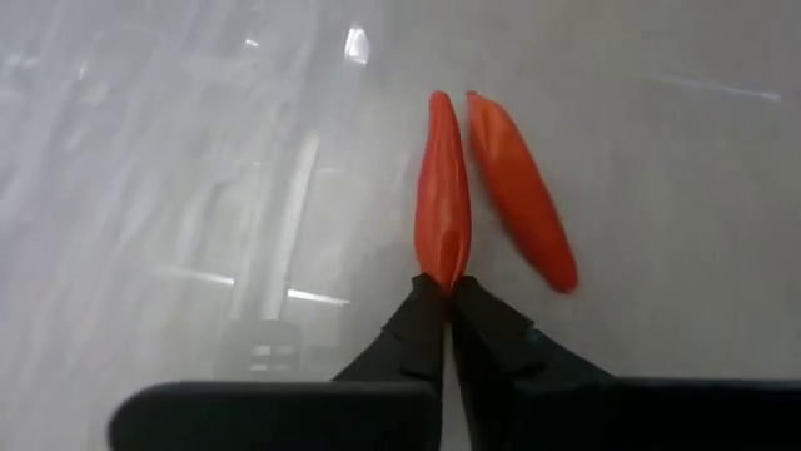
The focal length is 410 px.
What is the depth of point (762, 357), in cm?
10.5
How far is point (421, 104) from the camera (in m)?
0.113
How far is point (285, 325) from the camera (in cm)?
10.4
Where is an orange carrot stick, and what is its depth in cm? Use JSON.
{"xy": [510, 173], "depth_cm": 9.8}
